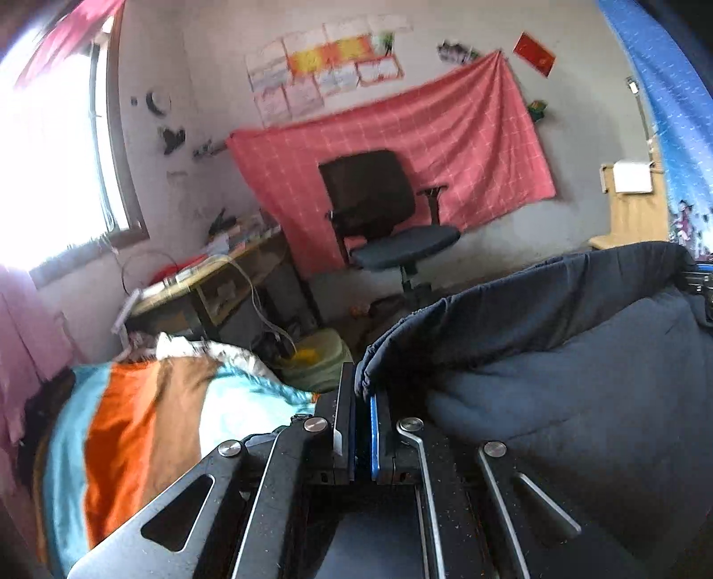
Input: Camera-to-point 217,187 range? Report lengths in centimetres. Digits only.
Output: 145
Input: Please tell me the depth of point 198,200 as seen from the camera. Report lengths in centimetres. Digits only.
Output: 128
Input: Please report the distance between the lens and point 447,116. Report lengths in centimetres. Digits only.
Output: 130
Input: Find the distance between point 356,196 and the camera. Report lengths in centimetres. Digits only.
Output: 134
Input: camera to point 170,385 distance pls
Report lengths in centimetres. Digits only.
Output: 40
Input: Would point 181,256 be farther from the viewpoint than point 219,226? Reply YES or NO.
Output: NO.
